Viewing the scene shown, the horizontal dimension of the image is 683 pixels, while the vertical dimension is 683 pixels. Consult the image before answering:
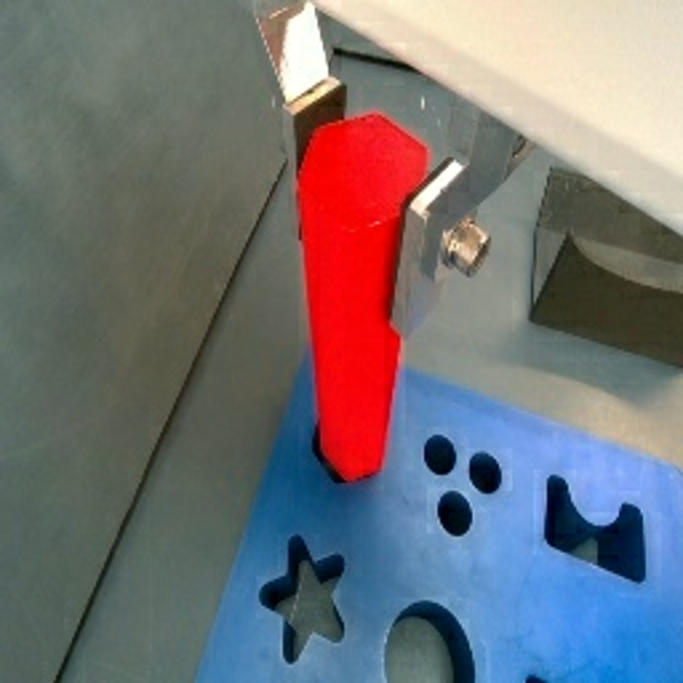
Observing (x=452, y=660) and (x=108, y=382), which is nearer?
(x=452, y=660)

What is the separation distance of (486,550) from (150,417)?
0.232m

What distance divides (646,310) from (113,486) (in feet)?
1.256

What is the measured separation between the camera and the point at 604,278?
29.1cm

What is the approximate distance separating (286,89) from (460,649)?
22.1 centimetres

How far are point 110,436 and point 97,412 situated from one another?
0.59 inches

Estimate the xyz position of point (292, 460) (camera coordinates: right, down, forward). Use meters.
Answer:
(-0.025, 0.052, 0.249)

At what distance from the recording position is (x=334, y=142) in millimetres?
131

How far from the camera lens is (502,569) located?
0.721ft

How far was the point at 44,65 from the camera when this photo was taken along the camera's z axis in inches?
10.54

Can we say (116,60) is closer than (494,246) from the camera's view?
Yes

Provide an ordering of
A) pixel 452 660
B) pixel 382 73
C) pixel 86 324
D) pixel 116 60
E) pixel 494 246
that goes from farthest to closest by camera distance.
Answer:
pixel 382 73, pixel 494 246, pixel 116 60, pixel 86 324, pixel 452 660

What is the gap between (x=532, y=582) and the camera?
0.711ft

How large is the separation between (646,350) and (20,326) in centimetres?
43.6

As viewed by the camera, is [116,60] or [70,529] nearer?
[70,529]

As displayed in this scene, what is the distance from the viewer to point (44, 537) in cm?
24.6

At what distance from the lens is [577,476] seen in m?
0.239

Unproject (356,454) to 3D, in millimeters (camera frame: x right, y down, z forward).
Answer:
(12, 42, 214)

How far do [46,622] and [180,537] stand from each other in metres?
0.079

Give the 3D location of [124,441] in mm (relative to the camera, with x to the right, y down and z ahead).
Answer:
(-144, 50, 286)

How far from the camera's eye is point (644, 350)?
32.1 centimetres

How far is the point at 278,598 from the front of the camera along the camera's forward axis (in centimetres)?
25.1

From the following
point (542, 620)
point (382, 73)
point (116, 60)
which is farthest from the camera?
point (382, 73)
